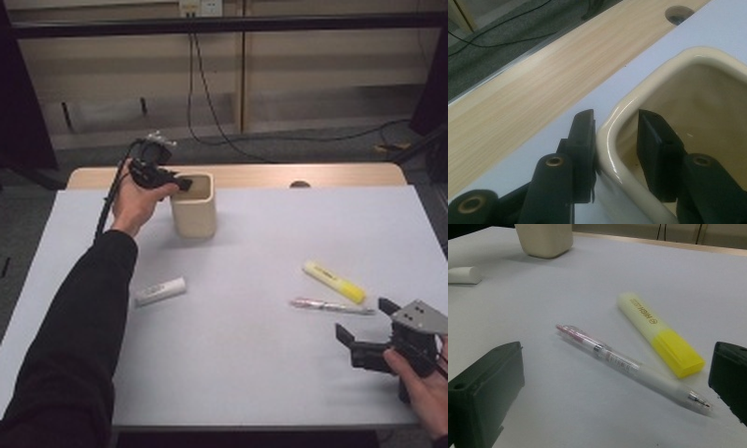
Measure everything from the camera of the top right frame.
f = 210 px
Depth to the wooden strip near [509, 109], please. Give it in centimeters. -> 23 centimeters
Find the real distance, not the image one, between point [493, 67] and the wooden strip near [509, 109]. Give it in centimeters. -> 102 centimeters
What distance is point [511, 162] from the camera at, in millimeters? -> 180 millimeters
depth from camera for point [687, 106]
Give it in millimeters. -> 116 millimeters
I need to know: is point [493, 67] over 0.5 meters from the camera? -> Yes
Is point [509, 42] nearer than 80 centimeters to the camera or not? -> No
